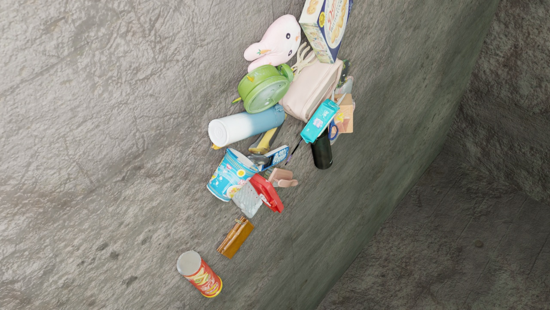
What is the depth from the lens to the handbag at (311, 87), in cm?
112.9
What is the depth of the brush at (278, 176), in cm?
123.1
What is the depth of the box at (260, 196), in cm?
116.0
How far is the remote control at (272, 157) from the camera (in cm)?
116.8
